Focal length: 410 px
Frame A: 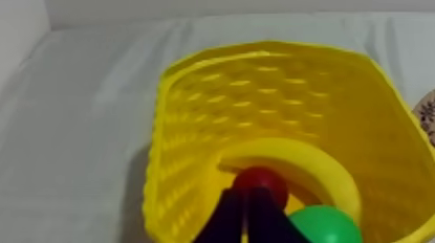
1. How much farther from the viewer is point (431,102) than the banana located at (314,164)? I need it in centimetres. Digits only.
8.3
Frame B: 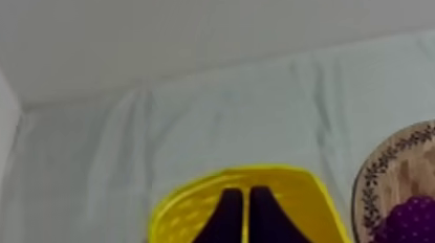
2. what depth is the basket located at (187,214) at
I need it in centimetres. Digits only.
44.7
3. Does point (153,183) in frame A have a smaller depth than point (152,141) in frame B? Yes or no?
yes
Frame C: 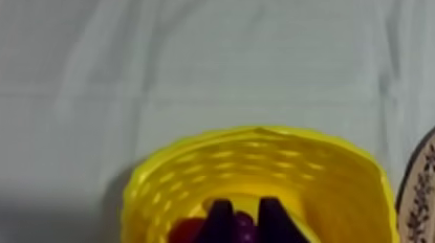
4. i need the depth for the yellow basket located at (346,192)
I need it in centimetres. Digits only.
30.8
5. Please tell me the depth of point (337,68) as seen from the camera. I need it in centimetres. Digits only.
42.6
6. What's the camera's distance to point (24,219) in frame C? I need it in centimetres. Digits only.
37.8
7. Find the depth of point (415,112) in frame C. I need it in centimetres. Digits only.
40.3
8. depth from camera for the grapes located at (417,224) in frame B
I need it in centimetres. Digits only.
41.8
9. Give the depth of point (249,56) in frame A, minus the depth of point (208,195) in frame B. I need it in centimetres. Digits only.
-8.7
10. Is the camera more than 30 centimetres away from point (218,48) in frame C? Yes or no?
yes
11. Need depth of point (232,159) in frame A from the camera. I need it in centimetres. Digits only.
38.1
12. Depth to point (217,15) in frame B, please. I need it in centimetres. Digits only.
66.9
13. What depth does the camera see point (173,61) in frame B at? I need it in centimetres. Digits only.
72.2
